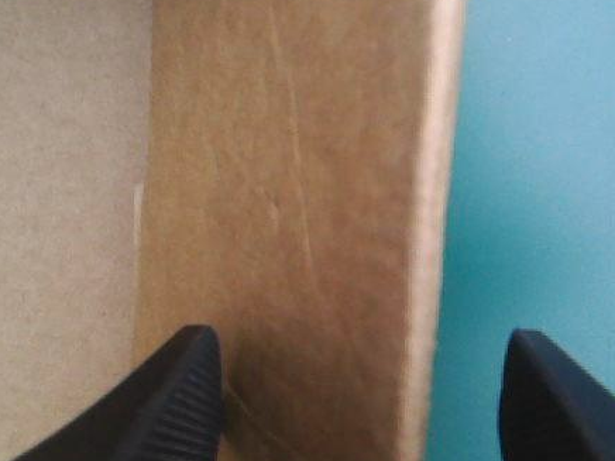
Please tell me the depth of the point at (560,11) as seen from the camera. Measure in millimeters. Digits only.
174
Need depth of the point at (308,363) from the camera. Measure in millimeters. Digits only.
105
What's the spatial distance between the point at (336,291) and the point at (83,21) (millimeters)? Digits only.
126
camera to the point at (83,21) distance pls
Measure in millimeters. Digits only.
186
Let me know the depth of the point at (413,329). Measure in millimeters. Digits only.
82
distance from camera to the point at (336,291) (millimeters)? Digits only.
96
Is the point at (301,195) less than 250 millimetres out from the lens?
Yes
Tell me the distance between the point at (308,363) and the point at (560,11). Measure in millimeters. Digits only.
121
